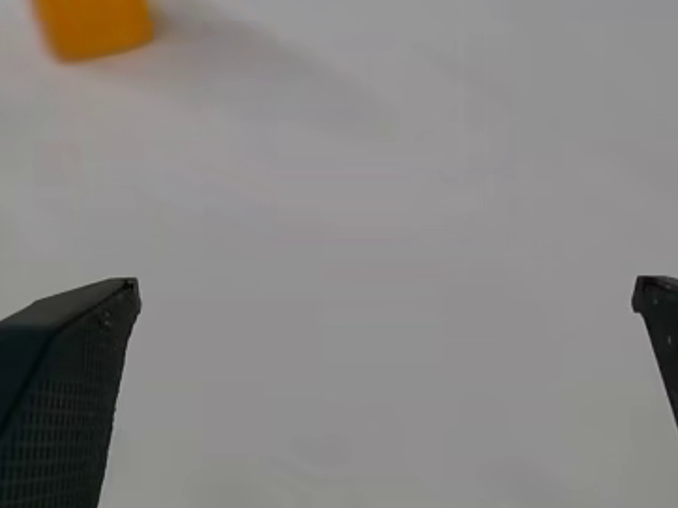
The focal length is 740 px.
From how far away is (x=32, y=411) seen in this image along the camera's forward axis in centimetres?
6.7

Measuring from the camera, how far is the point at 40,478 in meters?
0.068

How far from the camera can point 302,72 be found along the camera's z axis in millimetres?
358

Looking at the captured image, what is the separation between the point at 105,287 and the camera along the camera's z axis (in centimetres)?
9.6
